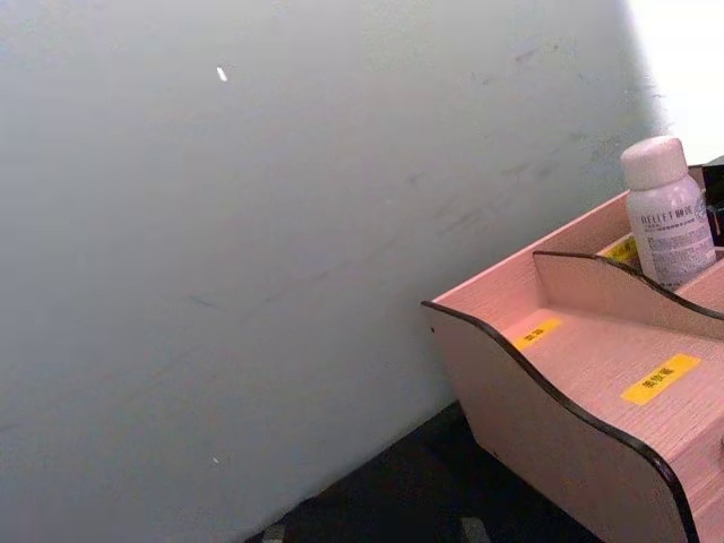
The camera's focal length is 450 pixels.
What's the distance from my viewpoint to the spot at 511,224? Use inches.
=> 21 in.
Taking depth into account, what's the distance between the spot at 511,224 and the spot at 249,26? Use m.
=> 0.35 m.
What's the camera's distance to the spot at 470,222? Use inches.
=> 20 in.
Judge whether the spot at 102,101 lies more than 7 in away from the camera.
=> Yes.
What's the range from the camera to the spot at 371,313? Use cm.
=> 48 cm.
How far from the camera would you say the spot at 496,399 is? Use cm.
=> 37 cm.
